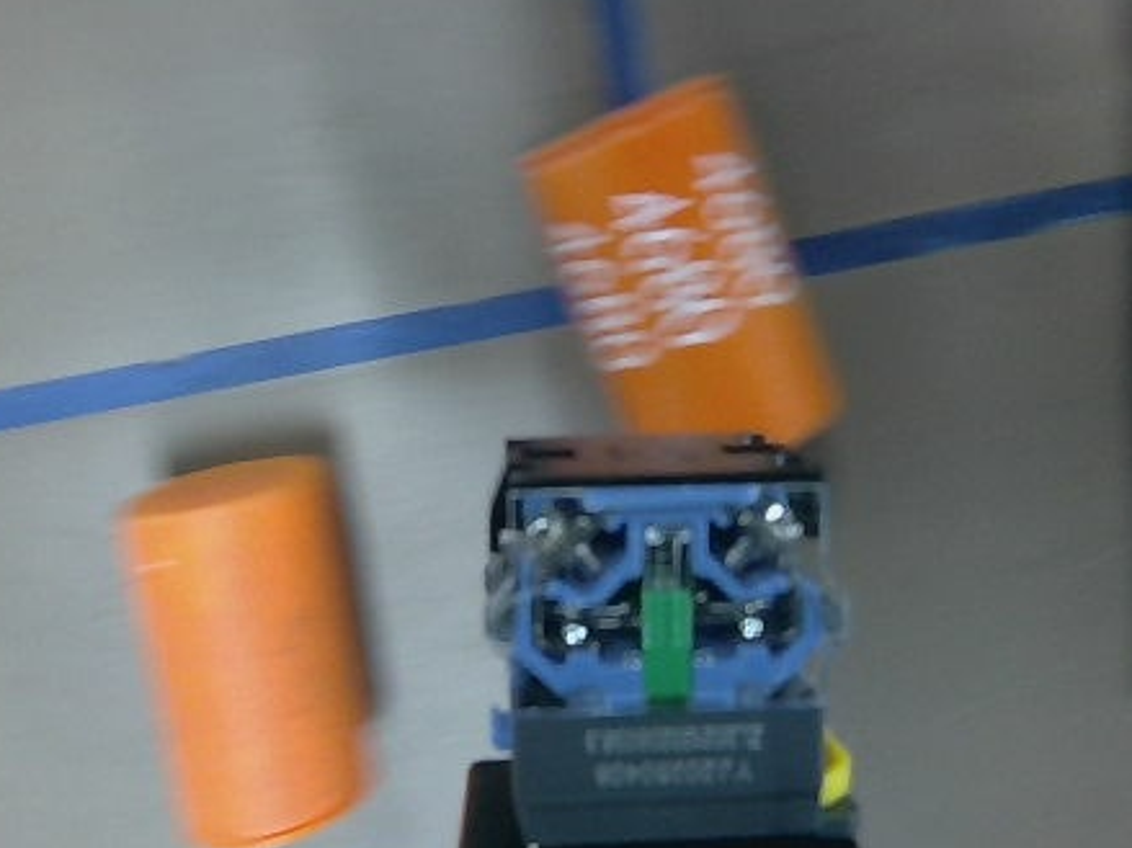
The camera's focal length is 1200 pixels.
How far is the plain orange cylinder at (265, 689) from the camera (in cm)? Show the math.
Actual span: about 8.8 cm
Opposite edges: (218, 467), (296, 835)
Apparent span = sqrt((296 - 218)^2 + (835 - 467)^2) = 376 px
Distance = focal length * actual span / apparent span = 1200 * 8.8 / 376 = 28.1 cm
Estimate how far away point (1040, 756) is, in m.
0.325
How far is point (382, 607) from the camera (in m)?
0.309
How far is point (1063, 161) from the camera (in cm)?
29.5
